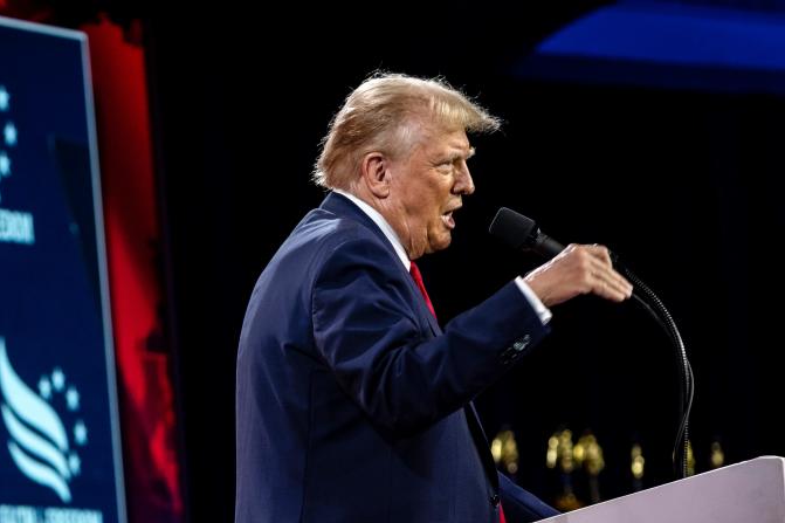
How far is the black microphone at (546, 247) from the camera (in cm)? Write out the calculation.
Opposite edges: (494, 214), (687, 469)
True size parallel to the image plane ≈ 43.7 cm
Apparent size = √((687 - 494)² + (469 - 214)²) = 320 px
Focal length ≈ 9700 px
Distance = focal length · true size / apparent size = 9700 · 43.7 / 320 = 1324.7 cm
